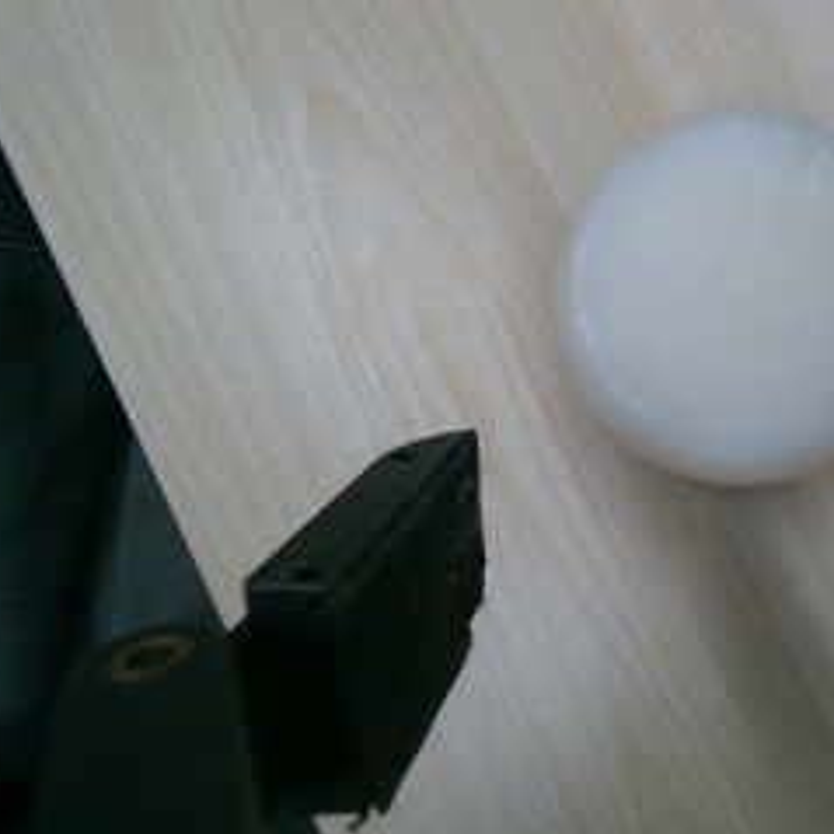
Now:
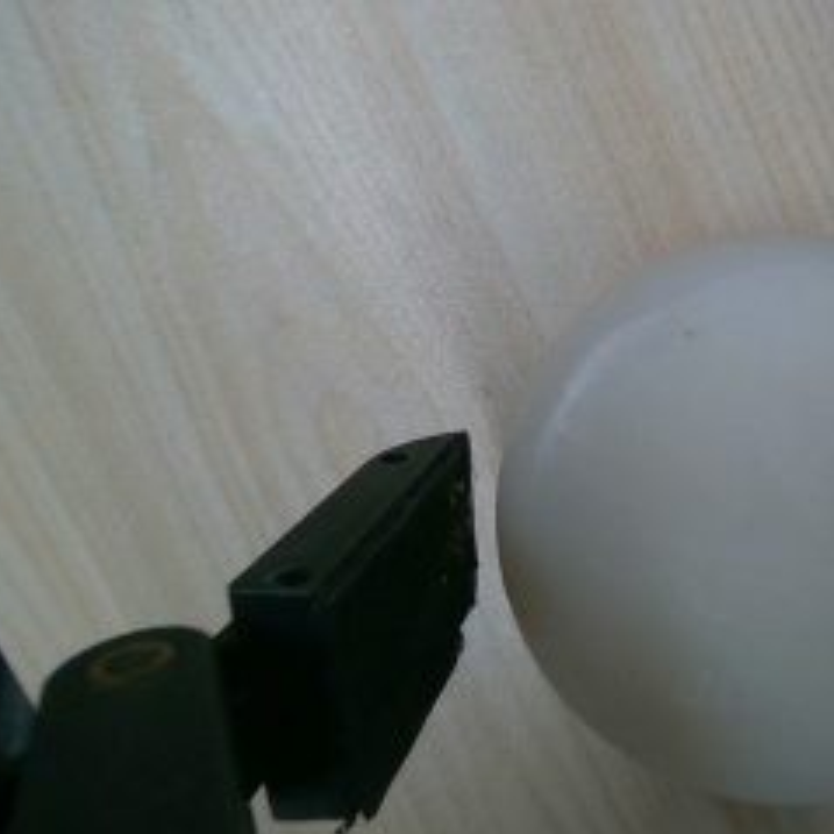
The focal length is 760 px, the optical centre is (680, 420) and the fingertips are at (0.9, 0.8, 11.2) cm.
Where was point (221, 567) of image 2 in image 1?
[354, 458]
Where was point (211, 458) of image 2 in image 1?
[339, 344]
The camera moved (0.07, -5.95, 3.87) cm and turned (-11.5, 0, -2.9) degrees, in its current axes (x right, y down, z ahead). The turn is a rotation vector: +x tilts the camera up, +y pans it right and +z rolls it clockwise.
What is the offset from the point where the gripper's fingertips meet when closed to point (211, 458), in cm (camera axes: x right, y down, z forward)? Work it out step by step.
In image 1: (339, 344)
Lens distortion: small
With the camera's turn undone = (339, 344) rotated by (11.5, 0, 2.9) degrees = (332, 166)
Shift in y = 166 - 458 = -292 px
Pixels from centre = 166 - 420 = -254 px
Depth = (focal length * move down - pixels from centre * move ahead) / shift = (760 * (-5.95) - (-254) * 3.87) / (-292) = (-4522 - (-982.98)) / (-292) = -3539.02 / (-292) = 12.1 cm
Right of the camera = (x - centre x) * depth / focal length = (211 - 680) * 12.1 / 760 = -7.5 cm
Down from the camera = (y - centre y) * depth / focal length = (458 - 420) * 12.1 / 760 = 0.6 cm
From the fingertips = (right, down, depth) - fingertips = (-7.5, 0.6, 12.1) - (0.9, 0.8, 11.2) = (-8.4, -0.2, 0.9) cm
Between the fingers? no
